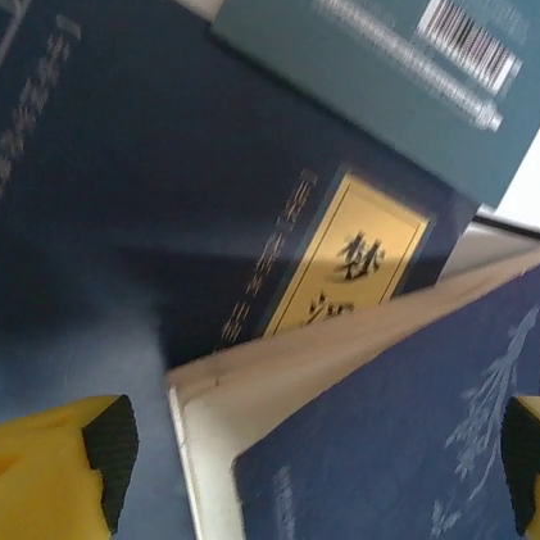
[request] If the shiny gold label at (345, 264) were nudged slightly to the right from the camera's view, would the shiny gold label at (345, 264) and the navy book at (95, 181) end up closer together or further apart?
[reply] Further apart.
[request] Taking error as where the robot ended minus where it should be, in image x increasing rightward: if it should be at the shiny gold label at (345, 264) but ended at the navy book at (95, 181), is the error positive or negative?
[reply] Negative.
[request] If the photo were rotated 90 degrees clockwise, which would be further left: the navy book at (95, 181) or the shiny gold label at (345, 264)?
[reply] The shiny gold label.
